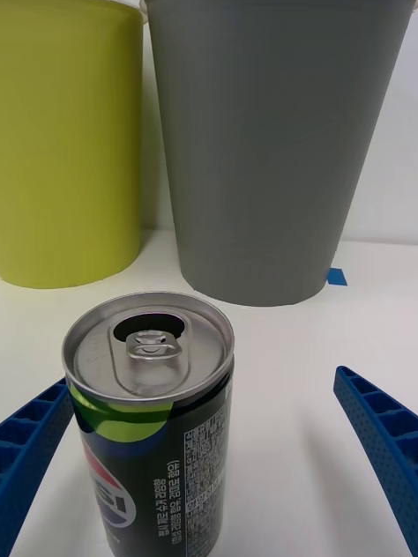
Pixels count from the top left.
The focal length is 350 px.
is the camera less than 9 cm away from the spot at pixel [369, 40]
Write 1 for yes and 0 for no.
0
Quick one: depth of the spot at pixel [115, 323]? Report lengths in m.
0.116 m
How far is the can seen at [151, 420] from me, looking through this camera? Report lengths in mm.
88 mm
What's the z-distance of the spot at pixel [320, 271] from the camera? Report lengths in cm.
31.8 cm
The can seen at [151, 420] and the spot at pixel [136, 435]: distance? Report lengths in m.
0.007 m
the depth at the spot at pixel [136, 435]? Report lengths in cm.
9.0 cm
